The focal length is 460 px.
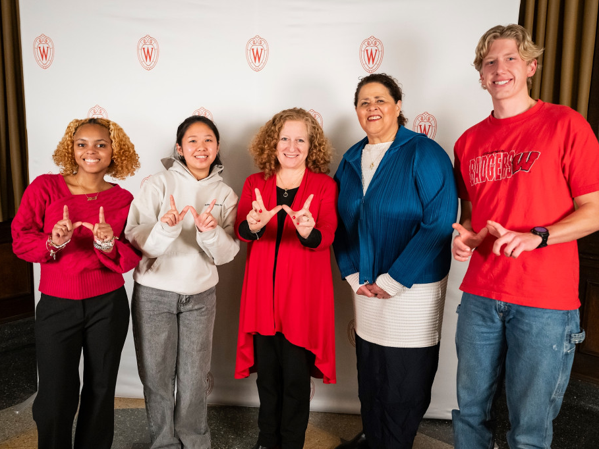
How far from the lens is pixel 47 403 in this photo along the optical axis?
5.27ft

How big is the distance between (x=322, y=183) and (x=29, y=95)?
1588 millimetres

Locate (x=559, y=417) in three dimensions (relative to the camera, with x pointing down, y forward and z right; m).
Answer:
(0.99, 2.39, 1.33)

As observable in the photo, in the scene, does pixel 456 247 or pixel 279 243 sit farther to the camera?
pixel 279 243

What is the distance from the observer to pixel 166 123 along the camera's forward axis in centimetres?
231

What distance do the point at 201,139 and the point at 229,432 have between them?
4.45 feet

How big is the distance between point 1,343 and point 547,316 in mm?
3195

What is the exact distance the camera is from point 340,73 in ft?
7.22

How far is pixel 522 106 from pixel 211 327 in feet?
4.54

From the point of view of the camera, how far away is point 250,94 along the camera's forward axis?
7.40ft

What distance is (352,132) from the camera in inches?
87.8

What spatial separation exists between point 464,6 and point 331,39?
608 millimetres

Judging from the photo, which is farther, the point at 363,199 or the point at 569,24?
the point at 569,24

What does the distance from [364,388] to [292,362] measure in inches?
11.8

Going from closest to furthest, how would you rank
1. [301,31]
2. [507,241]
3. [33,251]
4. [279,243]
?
[507,241]
[33,251]
[279,243]
[301,31]

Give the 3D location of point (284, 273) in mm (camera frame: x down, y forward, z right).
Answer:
(188, 1776, -58)

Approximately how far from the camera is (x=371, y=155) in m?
1.78

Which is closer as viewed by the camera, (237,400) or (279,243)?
(279,243)

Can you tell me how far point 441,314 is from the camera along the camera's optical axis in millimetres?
1747

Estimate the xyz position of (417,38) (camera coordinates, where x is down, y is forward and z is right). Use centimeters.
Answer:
(-85, 212, 54)

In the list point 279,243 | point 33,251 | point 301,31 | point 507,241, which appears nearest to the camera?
point 507,241

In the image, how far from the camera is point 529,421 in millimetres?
1392

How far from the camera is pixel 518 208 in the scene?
138cm
